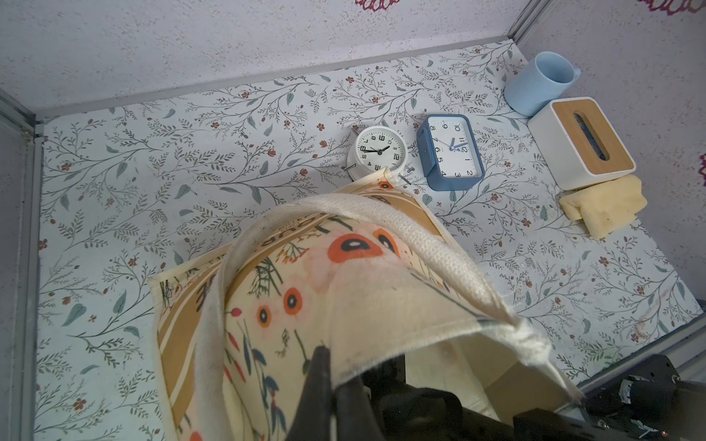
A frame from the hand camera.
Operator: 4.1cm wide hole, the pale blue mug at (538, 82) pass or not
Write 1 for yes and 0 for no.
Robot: 0
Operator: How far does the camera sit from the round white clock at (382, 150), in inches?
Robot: 17.7in.
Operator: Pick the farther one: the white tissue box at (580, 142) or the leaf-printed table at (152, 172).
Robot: The white tissue box.
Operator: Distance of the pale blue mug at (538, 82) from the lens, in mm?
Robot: 525mm.
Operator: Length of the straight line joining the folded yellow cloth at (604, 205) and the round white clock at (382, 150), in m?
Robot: 0.469m.
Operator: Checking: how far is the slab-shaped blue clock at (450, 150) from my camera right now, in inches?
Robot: 19.1in.
